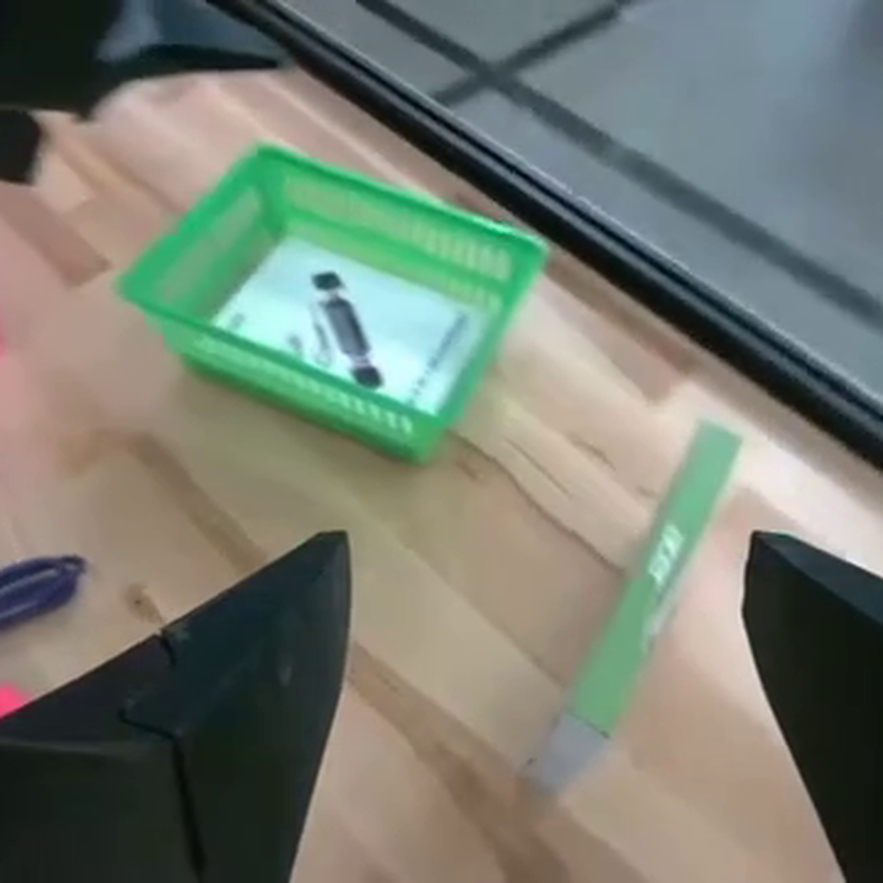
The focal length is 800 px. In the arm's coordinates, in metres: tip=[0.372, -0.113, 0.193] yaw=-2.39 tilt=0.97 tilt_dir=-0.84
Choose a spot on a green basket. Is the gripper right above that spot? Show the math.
Green basket: pixel (283, 197)
Where the gripper would land: (500, 828)
Gap right in the picture ~ -0.108 m
Gap up in the picture ~ 0.274 m
Picture right, in the arm's axes = (cos(yaw), sin(yaw)) = (cos(-2.39), sin(-2.39)) = (-0.731, -0.683)
Picture up, in the arm's axes = (-sin(yaw), cos(yaw)) = (0.683, -0.731)
Move = gap right * picture right + gap up * picture up = -0.108 * (-0.731, -0.683) + 0.274 * (0.683, -0.731) = (0.266, -0.127) m
Target = tip + move = (0.372, -0.113) + (0.266, -0.127) = (0.638, -0.240) m
Distance to move = sqrt(0.266**2 + (-0.127)**2) = 0.295 m
Lined up (within 0.02 m)? 0.295 >= 0.02, so no
